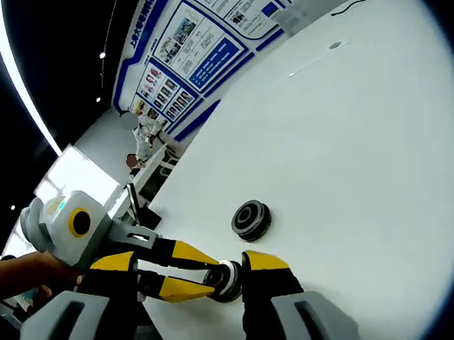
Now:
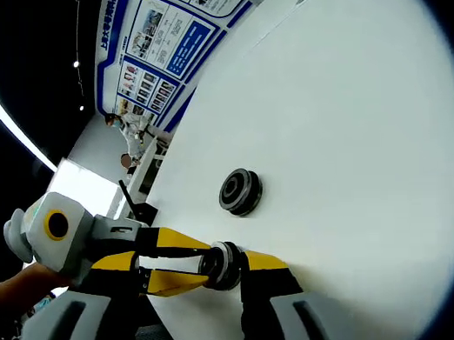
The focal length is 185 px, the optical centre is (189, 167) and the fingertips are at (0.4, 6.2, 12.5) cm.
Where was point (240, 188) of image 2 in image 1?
[253, 217]
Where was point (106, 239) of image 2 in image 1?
[122, 243]
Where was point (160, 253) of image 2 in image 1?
[172, 263]
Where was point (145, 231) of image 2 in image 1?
[161, 242]
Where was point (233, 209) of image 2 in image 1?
[243, 234]
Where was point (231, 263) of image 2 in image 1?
[236, 280]
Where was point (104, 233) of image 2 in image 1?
[120, 237]
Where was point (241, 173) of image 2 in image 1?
[255, 204]
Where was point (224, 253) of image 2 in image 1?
[231, 270]
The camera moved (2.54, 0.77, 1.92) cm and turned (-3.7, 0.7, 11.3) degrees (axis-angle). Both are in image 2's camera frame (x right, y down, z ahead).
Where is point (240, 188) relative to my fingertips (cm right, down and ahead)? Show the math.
In image 1: (253, 217)
Lens distortion: too large to triangulate
Estimated depth: about 15.6 cm
Right of the camera = (x - centre x) * depth / focal length = (240 - 189) * 15.6 / 185 = 4.3 cm
Down from the camera = (y - centre y) * depth / focal length = (188 - 167) * 15.6 / 185 = 1.8 cm
From the fingertips = (right, down, depth) - fingertips = (4.3, 1.8, 15.6) - (0.4, 6.2, 12.5) = (3.9, -4.4, 3.1) cm
If I closed now, would that point be between the fingertips? no
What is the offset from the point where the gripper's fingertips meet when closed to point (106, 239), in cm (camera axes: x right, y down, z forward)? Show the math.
In image 1: (122, 243)
Lens distortion: too large to triangulate
Estimated depth: about 15.6 cm
Right of the camera: about -8.1 cm
Down from the camera: about 7.0 cm
From the fingertips = (right, down, depth) - fingertips = (-8.1, 7.0, 15.6) - (0.4, 6.2, 12.5) = (-8.5, 0.8, 3.1) cm
If I closed now, would that point be between the fingertips? no
